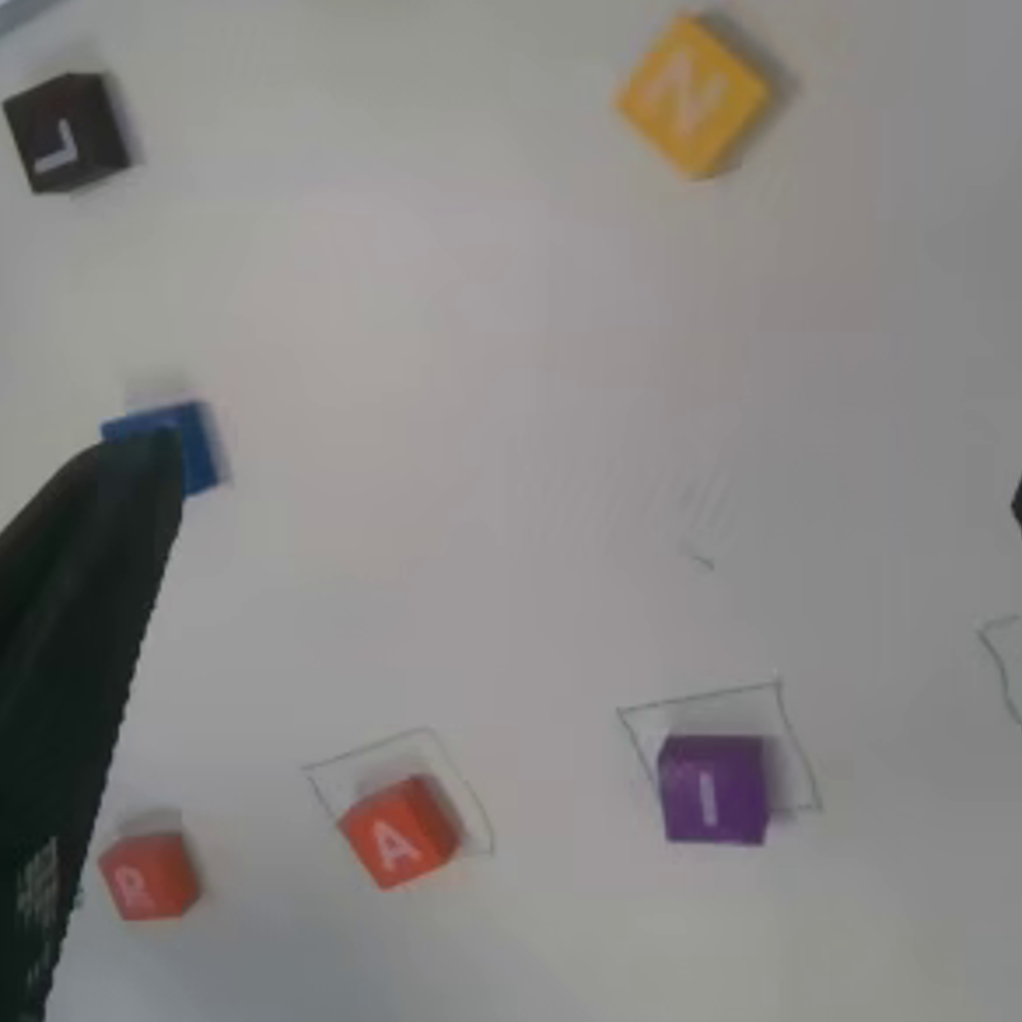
how far away is the block at pixel (x=694, y=99) from the camera in this shot
Round it. Use a full sentence. Seen from the camera, the block at pixel (x=694, y=99) lies at a depth of 0.28 metres.
What's the actual width across the block at pixel (x=694, y=99)? Round it. Use a full sentence. The real-world width of the block at pixel (x=694, y=99) is close to 0.03 metres.
From the camera, how far is the drawn square at pixel (x=733, y=712)? Round it. Use a full sentence. The camera depth at the drawn square at pixel (x=733, y=712) is 0.35 metres.
